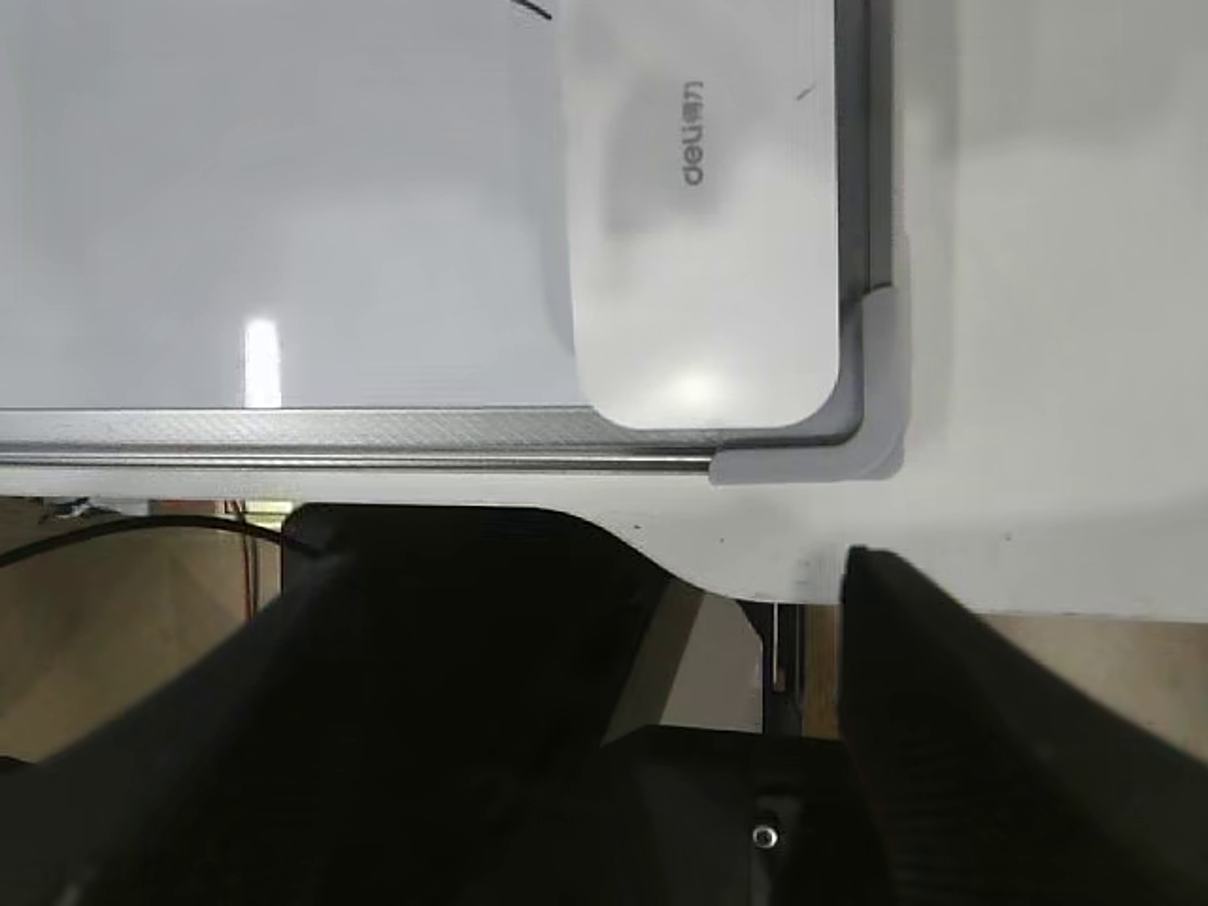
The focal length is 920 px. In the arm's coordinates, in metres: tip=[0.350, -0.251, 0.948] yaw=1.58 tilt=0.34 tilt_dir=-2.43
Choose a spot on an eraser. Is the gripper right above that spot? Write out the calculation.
Eraser: pixel (716, 210)
Where the gripper would land: (697, 433)
Gap right in the image ~ 0.007 m
Gap up in the image ~ 0.056 m
Image right, in the arm's axes = (cos(yaw), sin(yaw)) = (cos(1.58), sin(1.58)) = (-0.009, 1.000)
Image up, in the arm's axes = (-sin(yaw), cos(yaw)) = (-1.000, -0.009)
Move = gap right * image right + gap up * image up = 0.007 * (-0.009, 1.000) + 0.056 * (-1.000, -0.009) = (-0.056, 0.006) m
New position = tip + move = (0.350, -0.251) + (-0.056, 0.006) = (0.294, -0.245) m
Distance to move = sqrt((-0.056)**2 + 0.006**2) = 0.056 m
Lined up (within 0.02 m)? 0.056 >= 0.02, so no
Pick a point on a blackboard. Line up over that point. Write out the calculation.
Blackboard: pixel (284, 227)
Where the gripper would land: (697, 433)
Gap right in the image ~ -0.119 m
Gap up in the image ~ 0.055 m
Image right, in the arm's axes = (cos(yaw), sin(yaw)) = (cos(1.58), sin(1.58)) = (-0.009, 1.000)
Image up, in the arm's axes = (-sin(yaw), cos(yaw)) = (-1.000, -0.009)
Move = gap right * image right + gap up * image up = -0.119 * (-0.009, 1.000) + 0.055 * (-1.000, -0.009) = (-0.054, -0.119) m
New position = tip + move = (0.350, -0.251) + (-0.054, -0.119) = (0.296, -0.370) m
Distance to move = sqrt((-0.054)**2 + (-0.119)**2) = 0.131 m
Lined up to begin with (within 0.02 m)? 0.131 >= 0.02, so no
